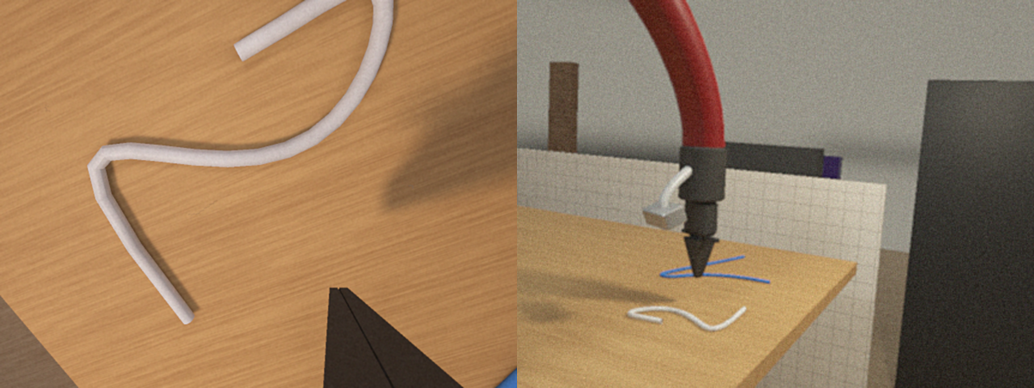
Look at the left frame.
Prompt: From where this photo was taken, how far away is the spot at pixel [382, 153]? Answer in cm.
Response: 14.0

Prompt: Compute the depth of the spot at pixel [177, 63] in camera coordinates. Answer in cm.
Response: 12.8

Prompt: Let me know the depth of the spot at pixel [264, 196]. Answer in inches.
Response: 5.8

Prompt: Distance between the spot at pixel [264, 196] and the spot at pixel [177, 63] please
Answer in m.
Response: 0.066

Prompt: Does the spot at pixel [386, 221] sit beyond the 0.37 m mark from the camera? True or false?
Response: false

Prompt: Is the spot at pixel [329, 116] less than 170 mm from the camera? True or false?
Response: true

